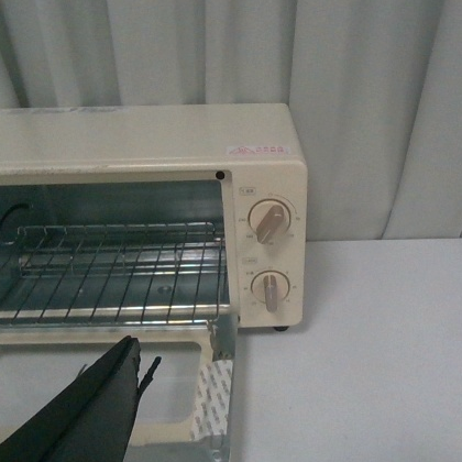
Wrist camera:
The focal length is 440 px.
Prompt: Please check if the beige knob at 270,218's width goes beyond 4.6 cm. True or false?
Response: False.

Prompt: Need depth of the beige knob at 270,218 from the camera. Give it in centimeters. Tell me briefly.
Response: The estimated depth of the beige knob at 270,218 from the camera is 34.6 cm.

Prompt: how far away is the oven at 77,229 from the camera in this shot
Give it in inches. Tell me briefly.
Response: The distance from the camera to the oven at 77,229 is 20.0 in.

